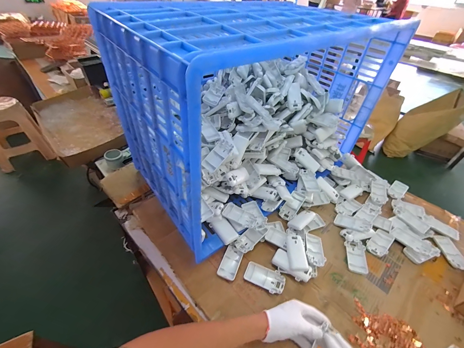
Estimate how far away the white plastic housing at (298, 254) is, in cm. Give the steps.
Opposite edges: (292, 233), (300, 271)
Real size: about 10.0 cm
Size in pixels = sqrt((300 - 292)^2 + (271 - 233)^2) = 39 px
Focal length: about 220 px
Depth = focal length * real size / size in pixels = 220 * 10.0 / 39 = 56.4 cm
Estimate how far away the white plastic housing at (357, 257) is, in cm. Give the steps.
Opposite edges: (354, 242), (358, 274)
Real size: about 8.7 cm
Size in pixels = sqrt((358 - 354)^2 + (274 - 242)^2) = 32 px
Depth = focal length * real size / size in pixels = 220 * 8.7 / 32 = 59.8 cm
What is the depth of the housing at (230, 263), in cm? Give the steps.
Opposite edges: (236, 249), (224, 279)
Real size: about 8.4 cm
Size in pixels = sqrt((236 - 224)^2 + (279 - 249)^2) = 32 px
Depth = focal length * real size / size in pixels = 220 * 8.4 / 32 = 57.8 cm
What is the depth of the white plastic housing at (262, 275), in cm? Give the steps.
Opposite edges: (245, 270), (284, 287)
Real size: about 10.4 cm
Size in pixels = sqrt((284 - 245)^2 + (287 - 270)^2) = 43 px
Depth = focal length * real size / size in pixels = 220 * 10.4 / 43 = 53.2 cm
